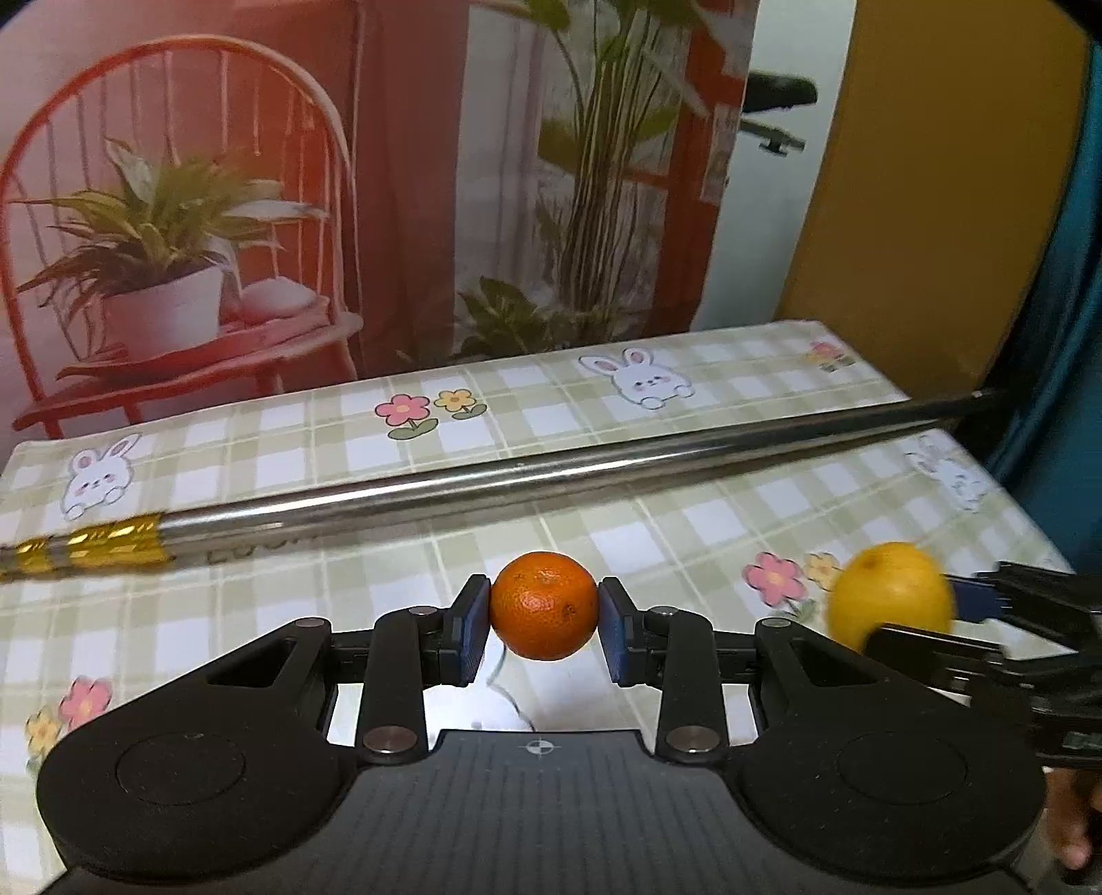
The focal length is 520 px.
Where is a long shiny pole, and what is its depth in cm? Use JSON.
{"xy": [151, 539], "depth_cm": 23.5}
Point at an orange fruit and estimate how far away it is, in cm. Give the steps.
Position in the image: (541, 597)
Opposite edges: (543, 551), (543, 659)
Size in pixels = 659 - 551 = 108 px
Physical size ~ 3.2 cm
Depth = focal length * physical size / size in pixels = 520 * 3.2 / 108 = 15.4 cm
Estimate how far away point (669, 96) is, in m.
0.496
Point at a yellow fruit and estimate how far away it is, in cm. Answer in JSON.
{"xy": [893, 582], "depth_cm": 14.8}
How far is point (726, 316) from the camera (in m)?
1.103
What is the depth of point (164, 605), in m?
0.230
